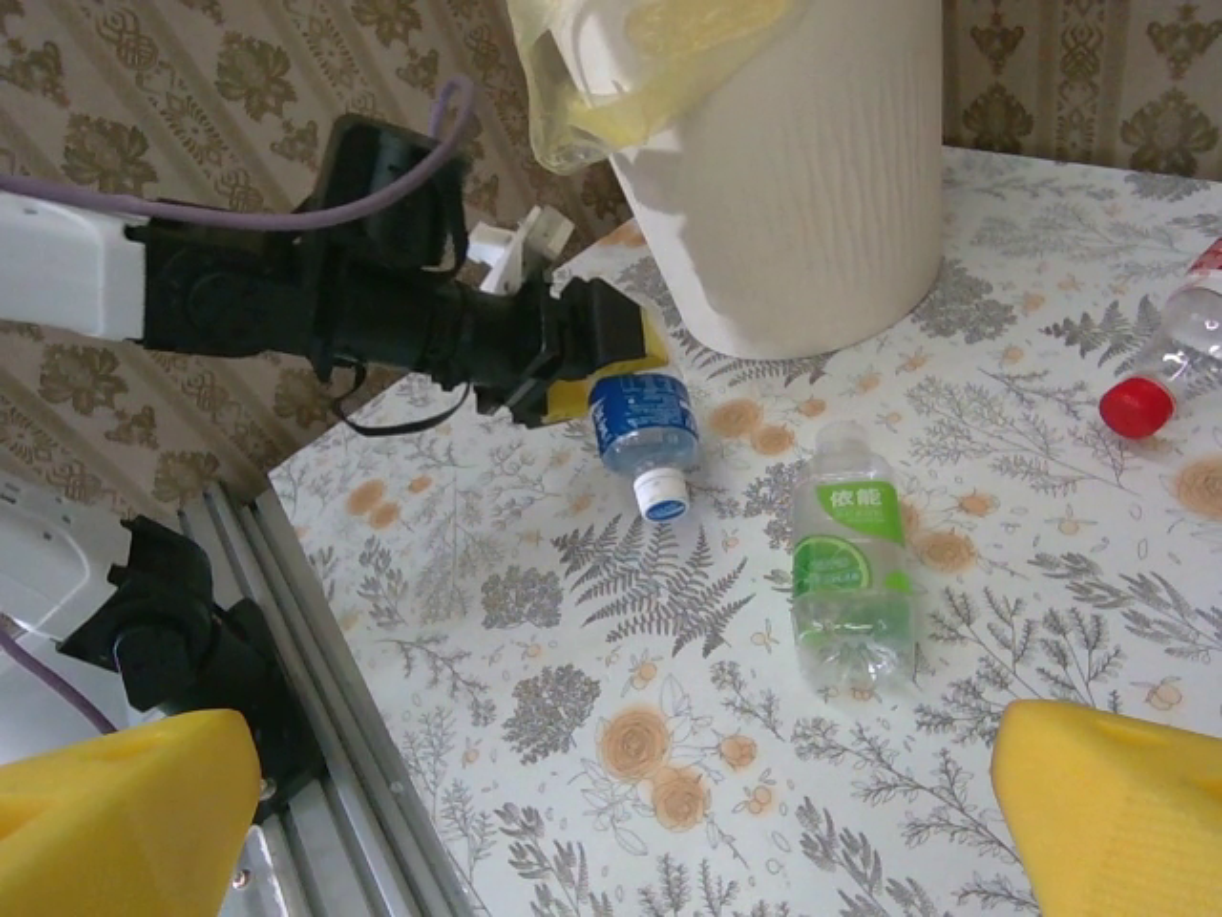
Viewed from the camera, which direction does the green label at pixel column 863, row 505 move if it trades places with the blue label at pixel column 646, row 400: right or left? Left
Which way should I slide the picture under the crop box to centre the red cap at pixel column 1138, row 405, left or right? Left
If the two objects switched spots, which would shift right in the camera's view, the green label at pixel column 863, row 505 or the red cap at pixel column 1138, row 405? The green label
